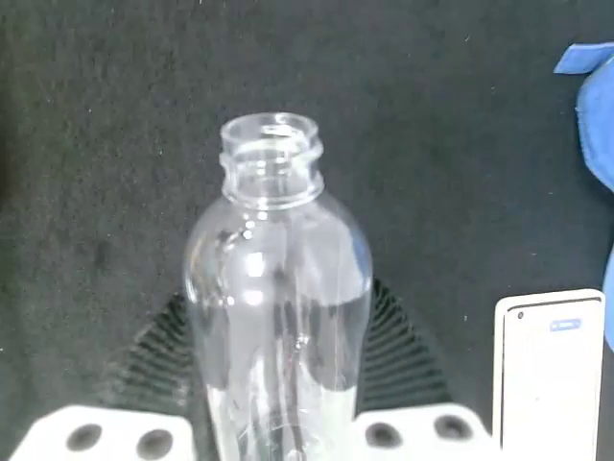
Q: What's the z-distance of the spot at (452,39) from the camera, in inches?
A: 9.7
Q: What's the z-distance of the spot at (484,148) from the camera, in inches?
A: 10.0
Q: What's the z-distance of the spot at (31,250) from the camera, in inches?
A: 8.6
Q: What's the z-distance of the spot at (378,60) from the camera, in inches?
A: 9.5
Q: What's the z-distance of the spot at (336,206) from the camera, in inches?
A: 9.5
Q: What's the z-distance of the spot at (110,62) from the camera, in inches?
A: 8.5
